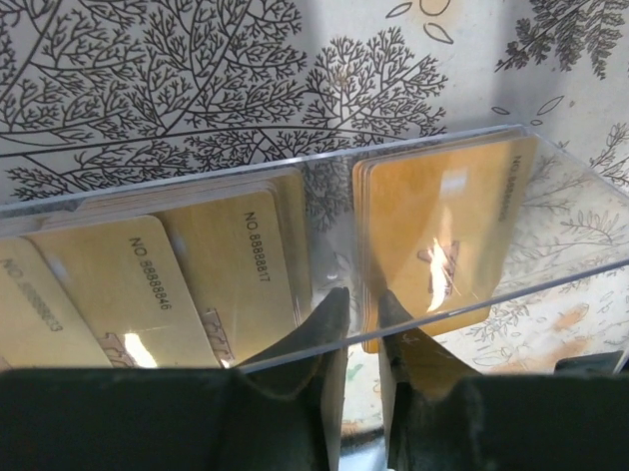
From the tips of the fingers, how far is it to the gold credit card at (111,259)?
around 0.077 m
